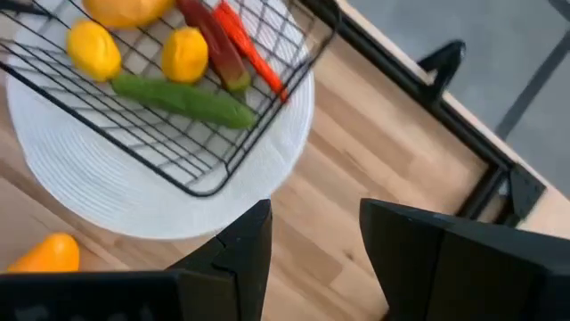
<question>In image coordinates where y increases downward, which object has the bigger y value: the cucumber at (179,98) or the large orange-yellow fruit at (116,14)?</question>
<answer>the cucumber</answer>
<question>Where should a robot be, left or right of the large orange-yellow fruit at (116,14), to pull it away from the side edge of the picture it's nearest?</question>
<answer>right</answer>
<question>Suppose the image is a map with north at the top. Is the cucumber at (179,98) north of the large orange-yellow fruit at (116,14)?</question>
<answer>no</answer>
